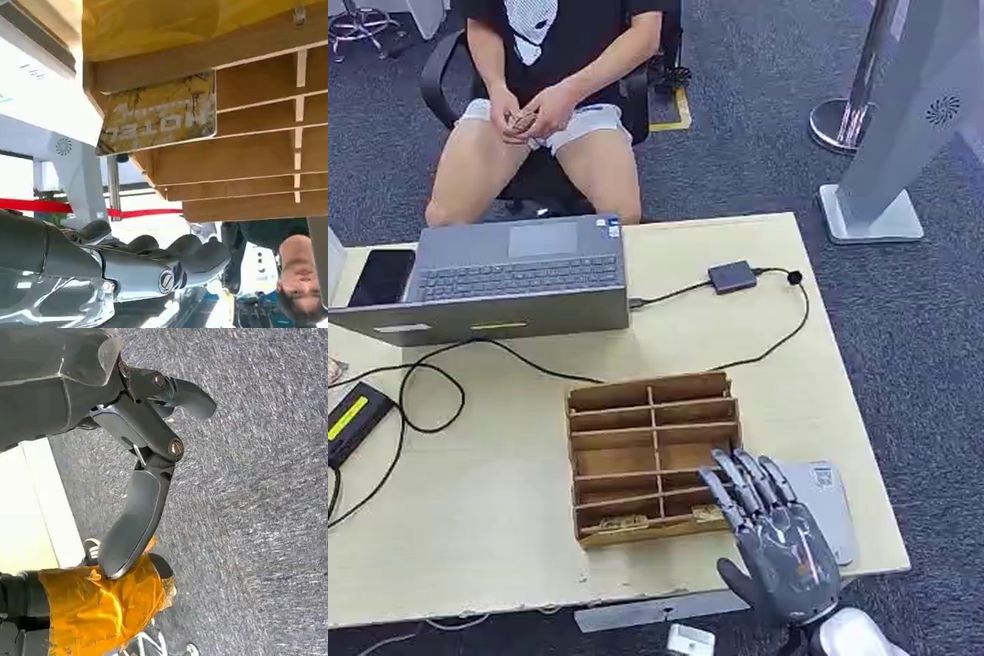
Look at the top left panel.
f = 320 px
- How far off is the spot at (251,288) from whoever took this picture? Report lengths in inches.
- 85.5 inches
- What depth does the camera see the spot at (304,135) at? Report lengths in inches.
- 8.6 inches
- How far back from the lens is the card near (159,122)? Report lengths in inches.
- 5.4 inches
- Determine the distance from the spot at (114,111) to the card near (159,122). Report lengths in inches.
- 1.1 inches
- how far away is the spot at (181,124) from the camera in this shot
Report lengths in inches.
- 5.2 inches
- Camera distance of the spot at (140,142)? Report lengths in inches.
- 5.3 inches
